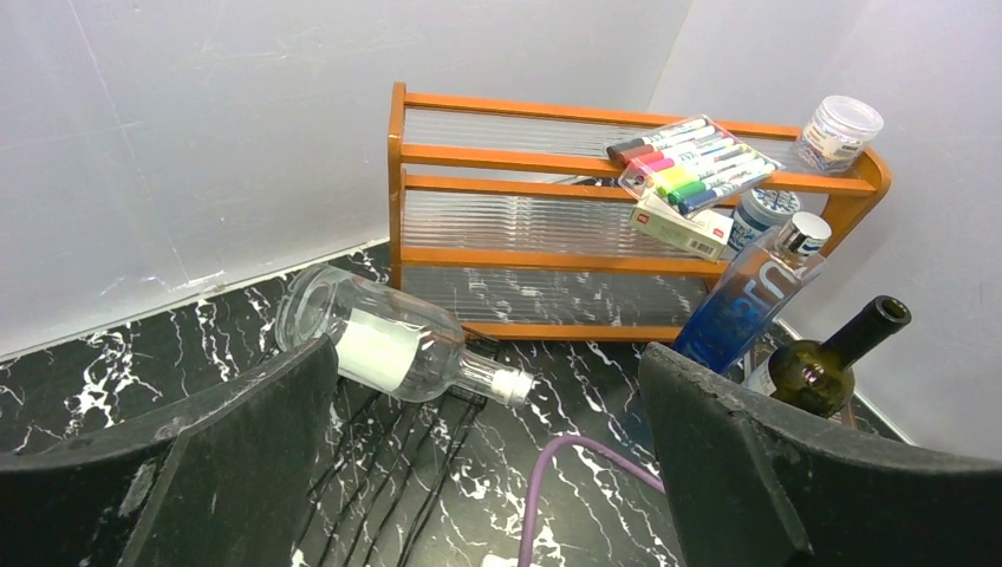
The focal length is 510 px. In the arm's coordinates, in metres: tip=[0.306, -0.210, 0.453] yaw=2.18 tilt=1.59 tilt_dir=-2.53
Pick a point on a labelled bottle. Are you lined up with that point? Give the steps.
Labelled bottle: pixel (398, 337)
Where the gripper would land if it went straight down: below the picture
Gap right in the picture ≈ -0.041 m
Gap up in the picture ≈ 0.185 m
Picture right, in the arm's axes = (cos(yaw), sin(yaw)) = (cos(2.18), sin(2.18)) = (-0.572, 0.820)
Picture up, in the arm's axes = (-sin(yaw), cos(yaw)) = (-0.820, -0.572)
Move = gap right · picture right + gap up · picture up = -0.041 · (-0.572, 0.820) + 0.185 · (-0.820, -0.572) = (-0.128, -0.139) m
New position = tip + move = (0.306, -0.210) + (-0.128, -0.139) = (0.178, -0.349) m
Distance to move = √((-0.128)² + (-0.139)²) = 0.189 m
Lined up (within 0.02 m)? 0.189 ≥ 0.02, so no
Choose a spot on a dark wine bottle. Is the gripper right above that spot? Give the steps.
Dark wine bottle: pixel (805, 377)
Where the gripper would land if it went straight down: below the picture
Gap right in the picture ≈ 0.331 m
Gap up in the picture ≈ 0.159 m
Picture right, in the arm's axes = (cos(yaw), sin(yaw)) = (cos(2.18), sin(2.18)) = (-0.572, 0.820)
Picture up, in the arm's axes = (-sin(yaw), cos(yaw)) = (-0.820, -0.572)
Move = gap right · picture right + gap up · picture up = 0.331 · (-0.572, 0.820) + 0.159 · (-0.820, -0.572) = (-0.320, 0.180) m
New position = tip + move = (0.306, -0.210) + (-0.320, 0.180) = (-0.014, -0.030) m
Distance to move = √((-0.320)² + 0.180²) = 0.367 m
Lined up (within 0.02 m)? 0.367 ≥ 0.02, so no
